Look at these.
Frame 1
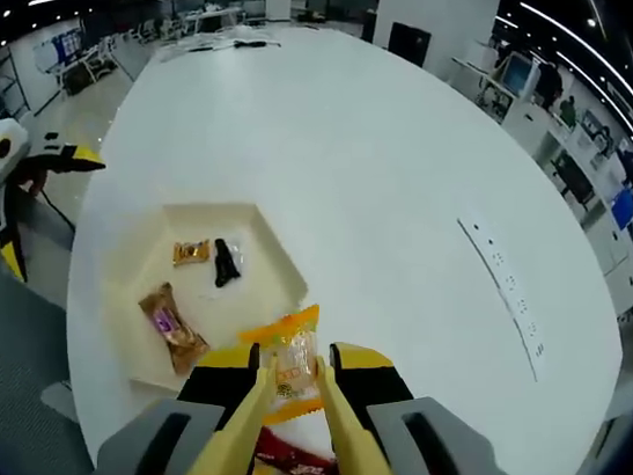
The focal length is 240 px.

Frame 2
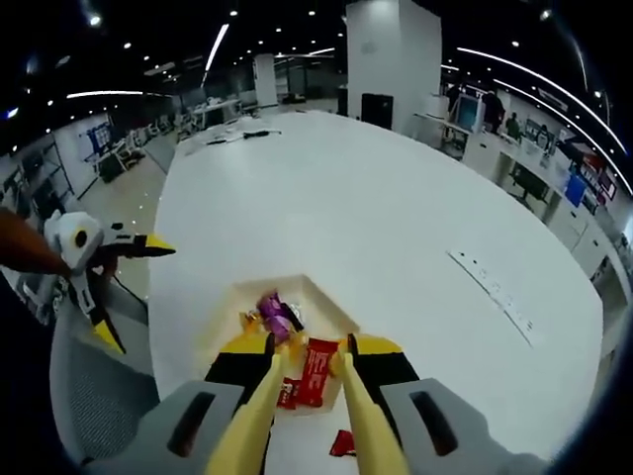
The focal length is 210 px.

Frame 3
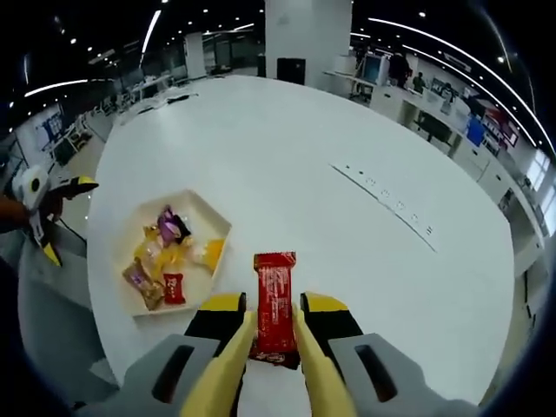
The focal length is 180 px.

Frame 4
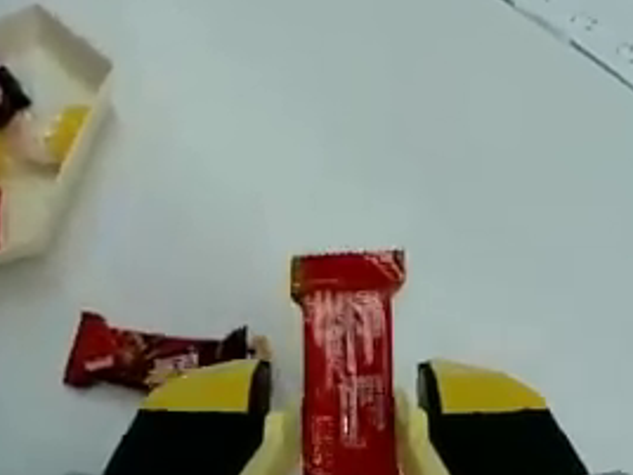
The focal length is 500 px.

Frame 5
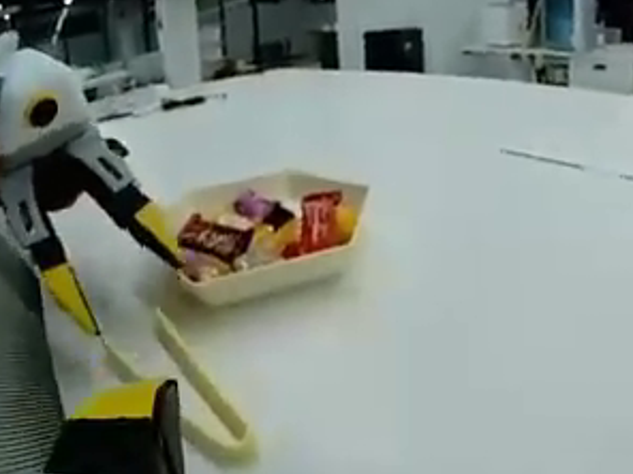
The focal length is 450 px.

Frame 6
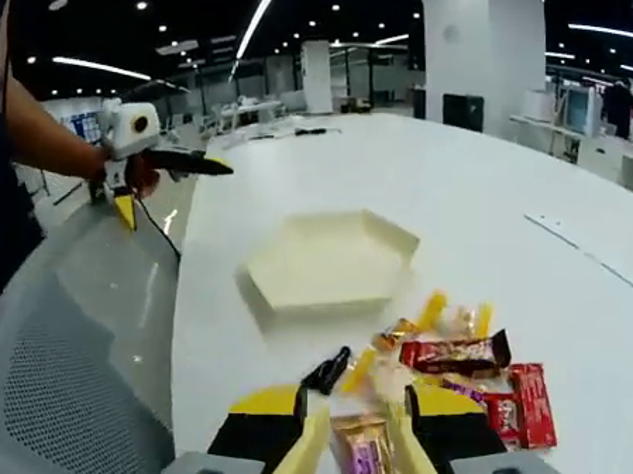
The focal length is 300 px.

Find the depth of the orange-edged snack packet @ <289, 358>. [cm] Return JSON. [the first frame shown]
{"estimate_cm": 12.3}

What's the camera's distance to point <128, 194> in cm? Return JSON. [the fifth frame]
{"estimate_cm": 30.3}

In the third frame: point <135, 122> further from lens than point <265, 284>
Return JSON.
{"estimate": true}

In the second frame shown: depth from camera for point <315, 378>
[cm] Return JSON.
{"estimate_cm": 19.9}

